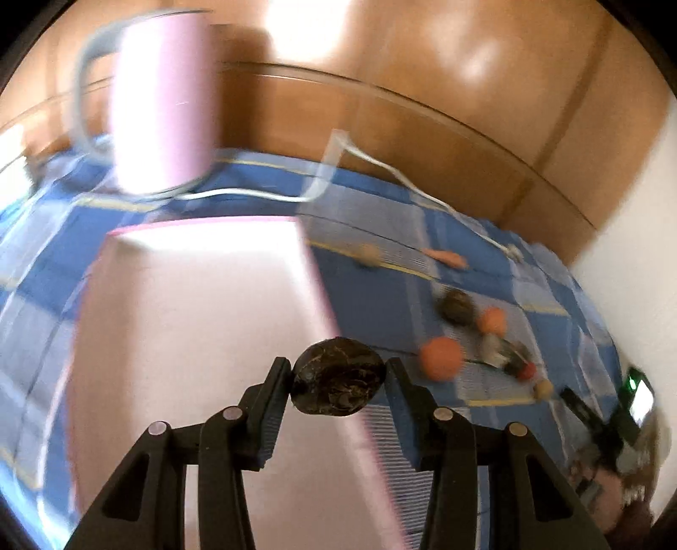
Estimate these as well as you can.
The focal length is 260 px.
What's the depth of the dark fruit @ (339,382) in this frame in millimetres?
97 mm.
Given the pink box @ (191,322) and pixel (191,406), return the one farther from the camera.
The pink box @ (191,322) is the more distant one.
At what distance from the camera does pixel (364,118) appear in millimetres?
Depth: 352 mm.
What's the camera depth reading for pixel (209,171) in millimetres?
282 mm or so.
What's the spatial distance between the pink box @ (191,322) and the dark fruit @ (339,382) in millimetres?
Roughly 138 mm in a straight line.
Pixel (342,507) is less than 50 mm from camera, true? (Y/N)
N
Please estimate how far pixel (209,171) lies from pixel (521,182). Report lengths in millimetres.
Approximately 566 mm.
